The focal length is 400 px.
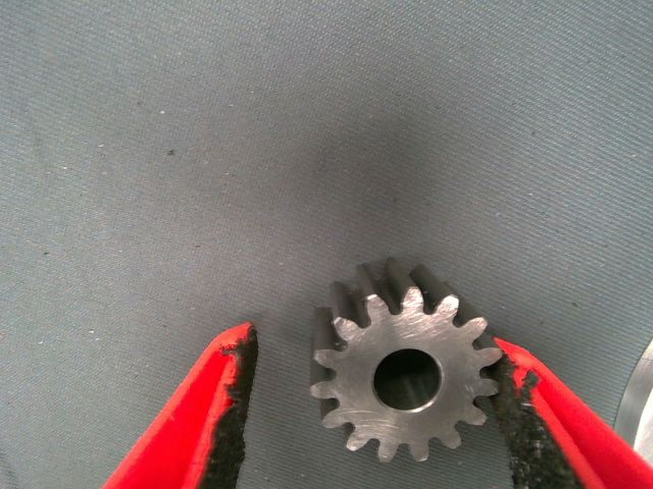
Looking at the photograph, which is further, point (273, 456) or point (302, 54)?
point (273, 456)

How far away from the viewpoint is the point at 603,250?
0.11 meters

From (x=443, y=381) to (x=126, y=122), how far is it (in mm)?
93

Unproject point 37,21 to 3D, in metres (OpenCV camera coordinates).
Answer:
(-0.067, -0.052, 0.089)

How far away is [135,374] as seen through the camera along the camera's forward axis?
10.8 centimetres

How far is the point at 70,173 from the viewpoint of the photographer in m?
0.10

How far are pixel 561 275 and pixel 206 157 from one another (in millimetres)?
99

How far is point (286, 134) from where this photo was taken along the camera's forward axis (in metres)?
0.10

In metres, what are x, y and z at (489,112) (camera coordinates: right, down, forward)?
(0.039, -0.034, 0.098)

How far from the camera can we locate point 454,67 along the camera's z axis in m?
0.10

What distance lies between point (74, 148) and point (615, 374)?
15.8 cm

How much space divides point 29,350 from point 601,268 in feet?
0.51

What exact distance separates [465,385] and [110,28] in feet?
0.36

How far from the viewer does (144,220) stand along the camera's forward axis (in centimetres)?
9.9

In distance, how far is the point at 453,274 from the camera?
106 millimetres

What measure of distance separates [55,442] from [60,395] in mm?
15

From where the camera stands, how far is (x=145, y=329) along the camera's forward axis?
0.10 m

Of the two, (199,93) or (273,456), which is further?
(273,456)

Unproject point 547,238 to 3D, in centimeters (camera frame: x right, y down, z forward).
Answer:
(5.7, -0.3, 10.5)

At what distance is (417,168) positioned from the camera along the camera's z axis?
10.0 centimetres
